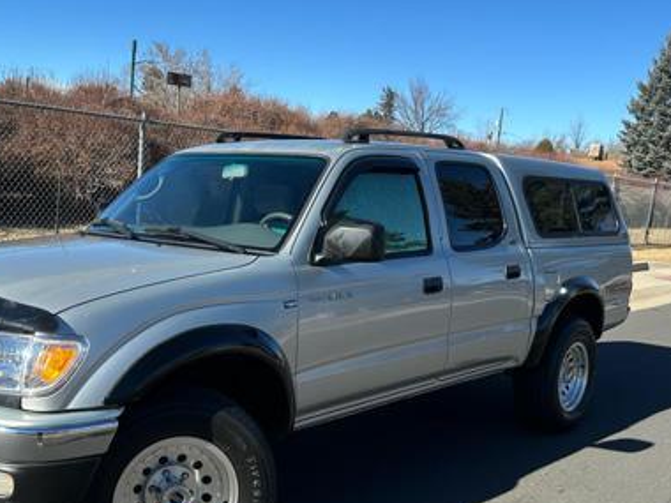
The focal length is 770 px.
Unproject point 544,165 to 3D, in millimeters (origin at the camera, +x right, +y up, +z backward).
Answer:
(1470, 605, -5714)

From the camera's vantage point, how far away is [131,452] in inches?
111

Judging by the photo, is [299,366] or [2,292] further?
[299,366]

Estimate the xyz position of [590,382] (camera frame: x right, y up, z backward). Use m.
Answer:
(1.90, -0.99, -5.96)

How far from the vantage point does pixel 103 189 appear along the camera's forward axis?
14152 mm

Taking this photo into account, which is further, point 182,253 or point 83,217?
point 83,217

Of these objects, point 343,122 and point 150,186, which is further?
point 343,122

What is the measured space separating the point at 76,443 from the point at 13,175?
459 inches

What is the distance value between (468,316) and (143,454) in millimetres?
2290

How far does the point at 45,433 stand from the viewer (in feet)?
8.30

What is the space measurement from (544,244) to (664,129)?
5660 centimetres

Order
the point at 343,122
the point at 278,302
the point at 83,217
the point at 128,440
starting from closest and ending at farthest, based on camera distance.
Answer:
the point at 128,440 < the point at 278,302 < the point at 83,217 < the point at 343,122

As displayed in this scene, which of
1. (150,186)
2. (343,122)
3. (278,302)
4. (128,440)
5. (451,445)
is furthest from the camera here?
(343,122)

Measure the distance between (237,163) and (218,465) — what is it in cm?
172

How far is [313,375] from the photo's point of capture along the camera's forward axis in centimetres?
359

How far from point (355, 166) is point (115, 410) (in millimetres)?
1854

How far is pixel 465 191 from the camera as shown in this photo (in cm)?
477

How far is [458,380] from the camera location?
15.4ft

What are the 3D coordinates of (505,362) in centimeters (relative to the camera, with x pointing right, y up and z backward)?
(110, -73, -510)

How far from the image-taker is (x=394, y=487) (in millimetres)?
4356

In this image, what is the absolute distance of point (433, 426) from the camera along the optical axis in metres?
5.63

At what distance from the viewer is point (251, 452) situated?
3.14 metres

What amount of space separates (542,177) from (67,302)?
3.77 m
